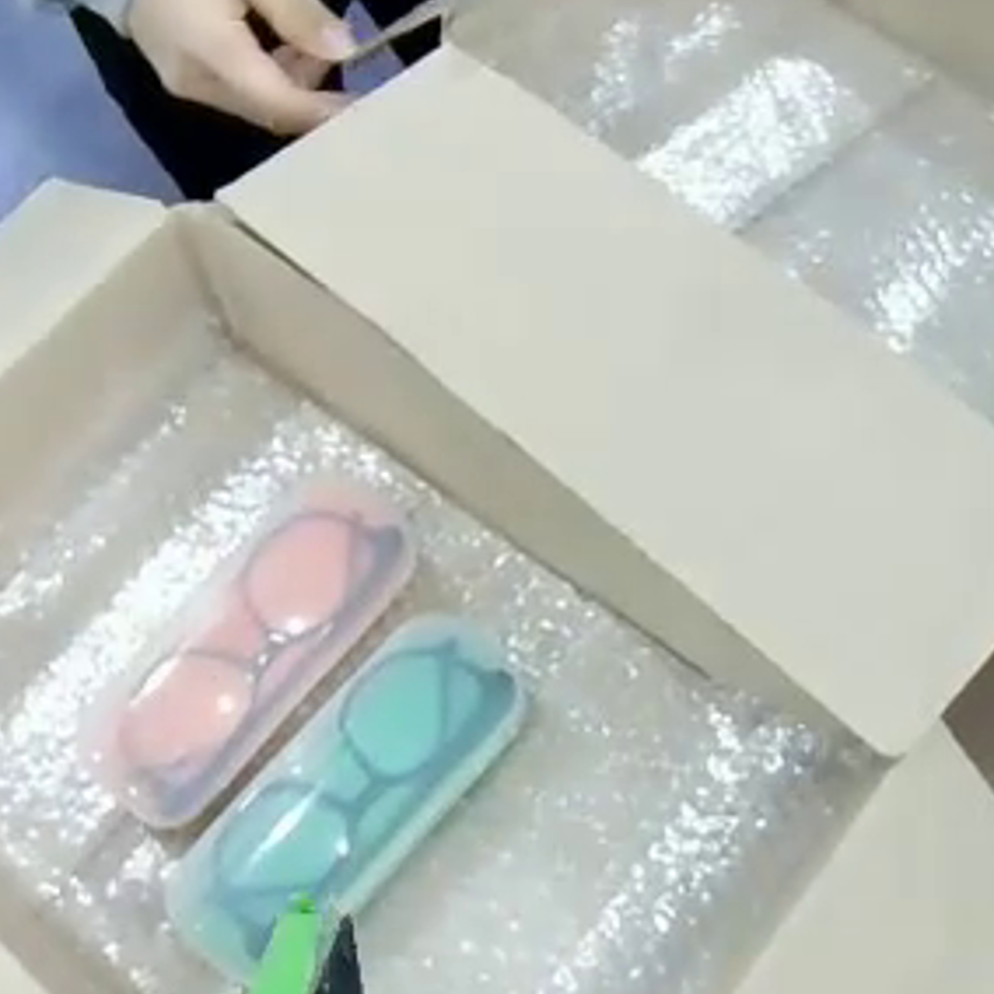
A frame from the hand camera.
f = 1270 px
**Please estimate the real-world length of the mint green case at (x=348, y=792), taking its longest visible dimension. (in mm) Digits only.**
163

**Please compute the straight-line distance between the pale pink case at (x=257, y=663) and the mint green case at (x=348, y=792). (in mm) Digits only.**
88

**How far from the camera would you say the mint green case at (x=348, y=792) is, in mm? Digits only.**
450

